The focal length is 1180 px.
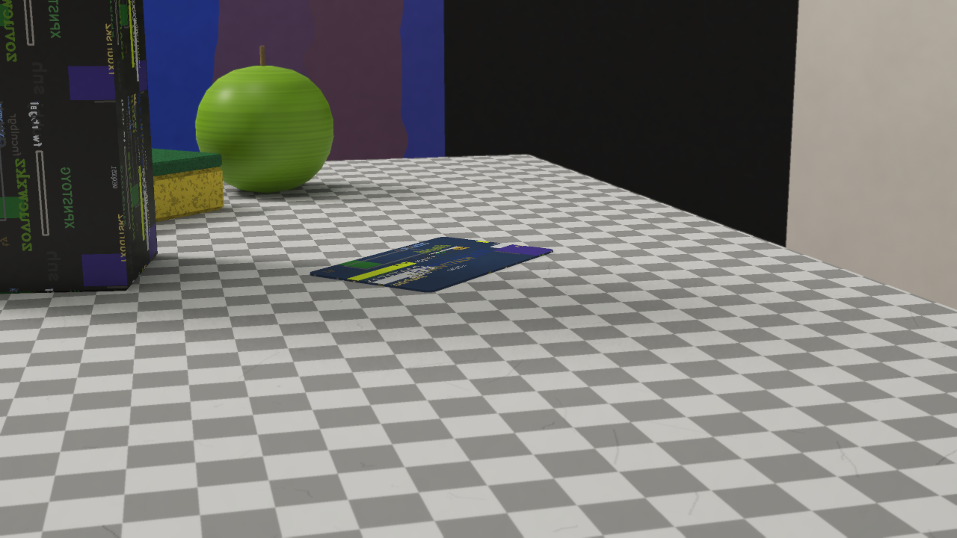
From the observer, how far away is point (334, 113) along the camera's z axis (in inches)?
41.53

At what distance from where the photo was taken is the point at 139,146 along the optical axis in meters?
0.423

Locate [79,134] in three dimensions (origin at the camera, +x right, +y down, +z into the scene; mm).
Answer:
(-130, -44, 384)

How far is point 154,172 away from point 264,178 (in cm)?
8.1

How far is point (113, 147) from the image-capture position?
0.386 m

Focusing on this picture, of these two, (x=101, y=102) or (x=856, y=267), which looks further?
(x=856, y=267)

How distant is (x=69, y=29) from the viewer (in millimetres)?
377

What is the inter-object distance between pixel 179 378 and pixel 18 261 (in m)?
0.122

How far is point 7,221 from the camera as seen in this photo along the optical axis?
0.387m

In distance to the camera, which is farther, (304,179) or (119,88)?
(304,179)

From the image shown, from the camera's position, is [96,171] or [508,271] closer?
[96,171]

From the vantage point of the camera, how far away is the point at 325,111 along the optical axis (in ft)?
2.003

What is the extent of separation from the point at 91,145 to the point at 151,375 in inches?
4.52

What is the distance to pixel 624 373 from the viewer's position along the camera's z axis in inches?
11.93

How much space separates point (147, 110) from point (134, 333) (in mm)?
128

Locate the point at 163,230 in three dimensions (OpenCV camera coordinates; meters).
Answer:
(-0.136, -0.017, 0.511)

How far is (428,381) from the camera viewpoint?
11.70 inches
